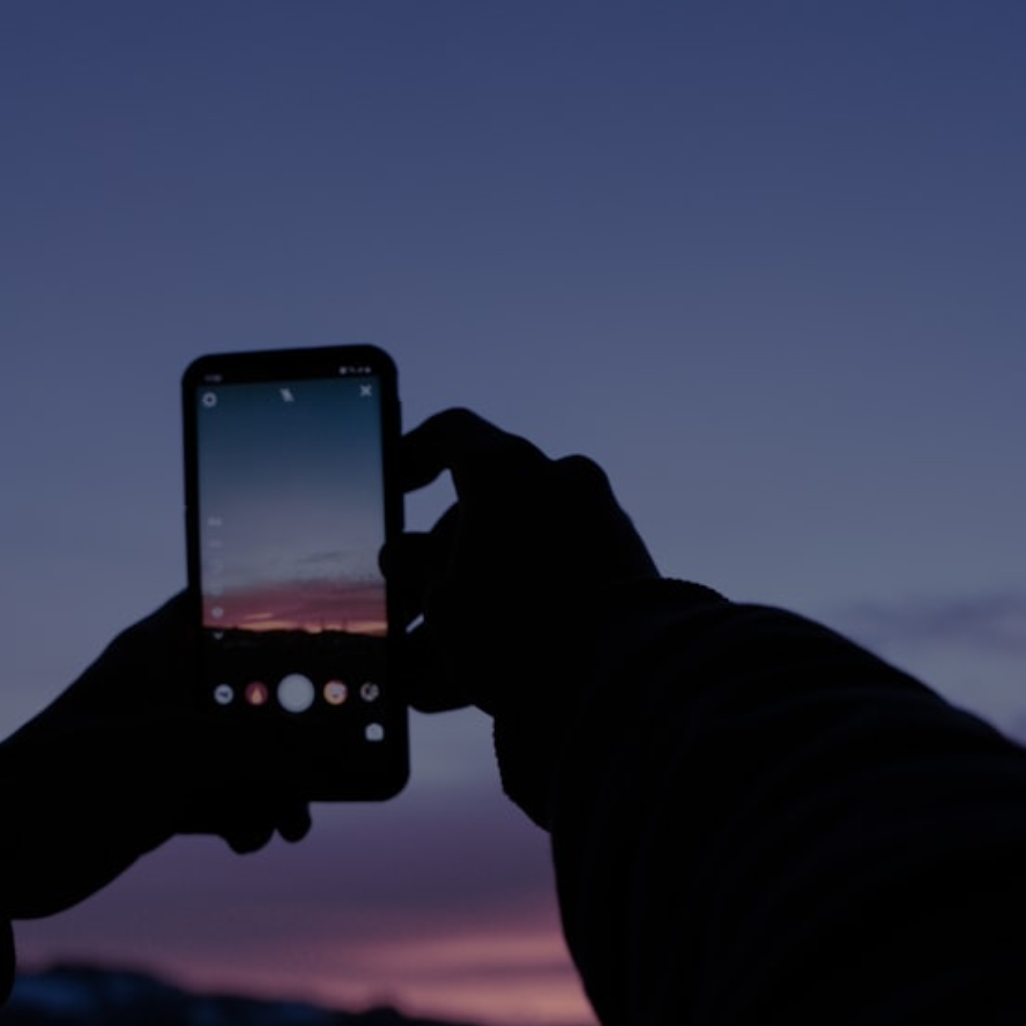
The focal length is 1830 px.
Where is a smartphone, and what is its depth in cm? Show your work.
Position in the image: (298, 560)
Edges: (276, 352), (320, 798)
Span in the image = √((320 - 276)² + (798 - 352)²) = 448 px
Physical span ≈ 14.8 cm
Distance from the camera = focal length × physical span / span in the image = 1830 × 14.8 / 448 = 60.5 cm
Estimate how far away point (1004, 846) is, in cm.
26.6
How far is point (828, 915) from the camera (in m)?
0.271
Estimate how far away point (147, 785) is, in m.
0.533
